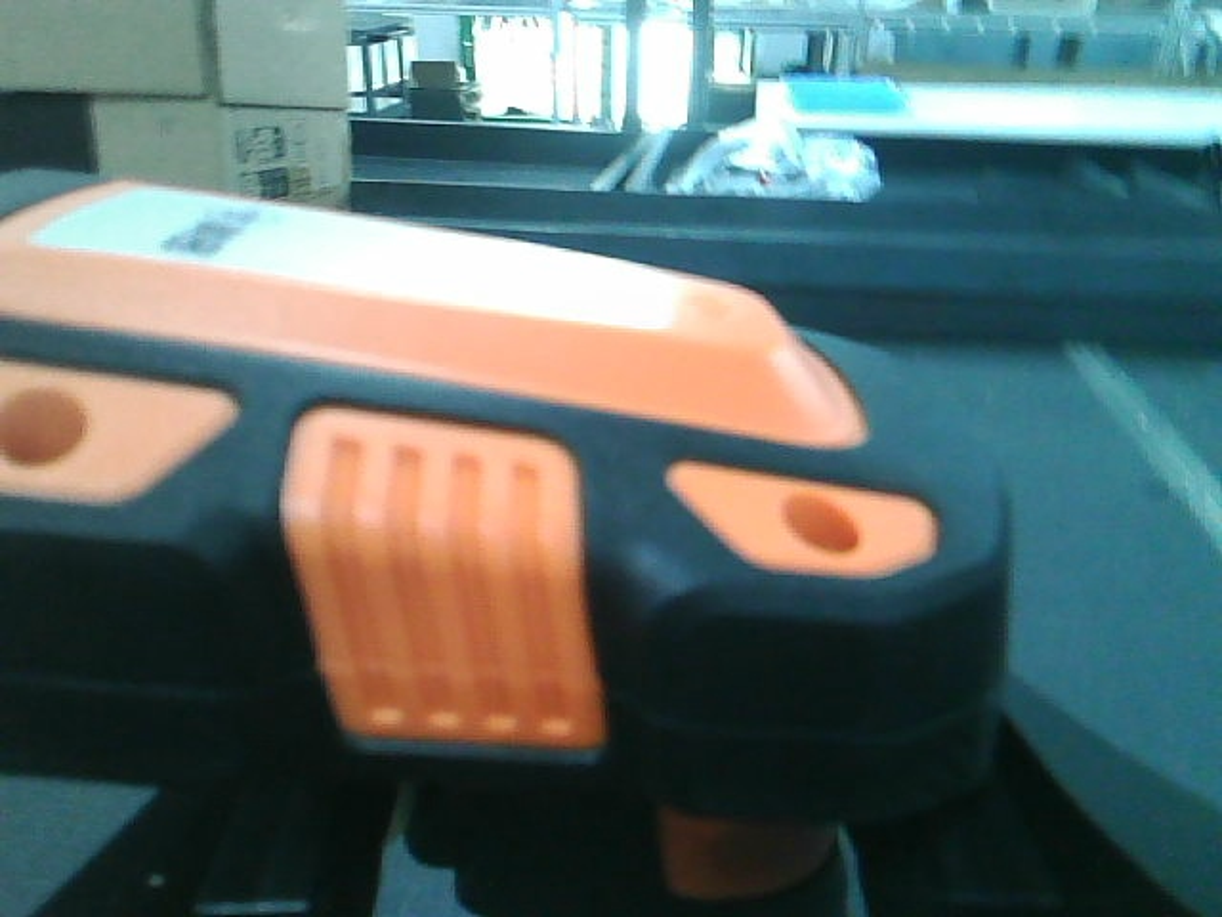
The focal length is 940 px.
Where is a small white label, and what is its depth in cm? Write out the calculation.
Pixel: (329, 249)
Edge pixels: (73, 212), (674, 301)
Size in pixels = sqrt((674 - 73)^2 + (301 - 212)^2) = 608 px
True size: about 5.5 cm
Depth = focal length * true size / size in pixels = 940 * 5.5 / 608 = 8.5 cm
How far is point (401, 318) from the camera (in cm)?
7.6
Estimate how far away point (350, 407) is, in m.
0.067
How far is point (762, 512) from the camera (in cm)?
6.8
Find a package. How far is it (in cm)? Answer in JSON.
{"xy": [287, 153], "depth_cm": 89.8}
